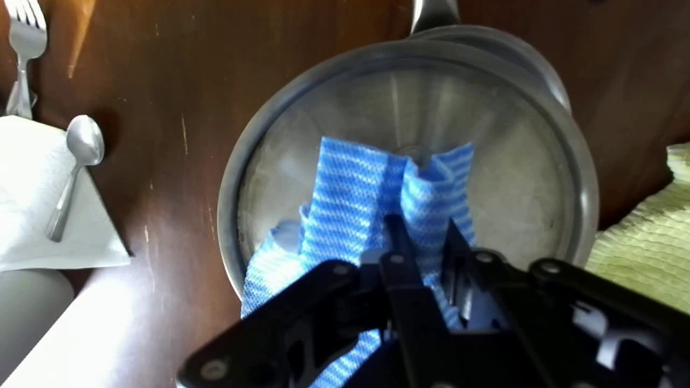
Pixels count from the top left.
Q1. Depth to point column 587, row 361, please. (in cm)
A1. around 7.6 cm

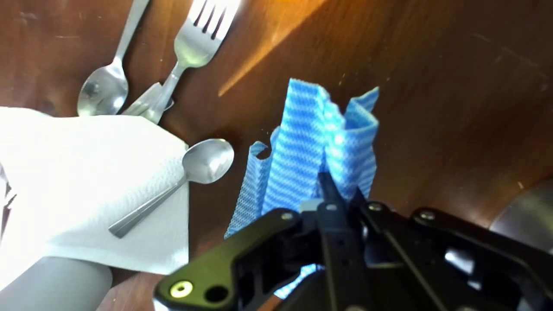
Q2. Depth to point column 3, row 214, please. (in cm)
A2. around 30.2 cm

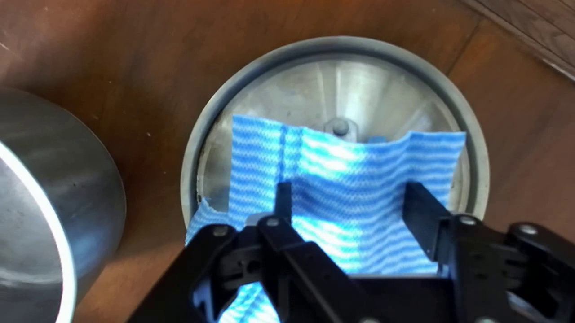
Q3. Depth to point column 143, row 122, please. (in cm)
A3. around 20.2 cm

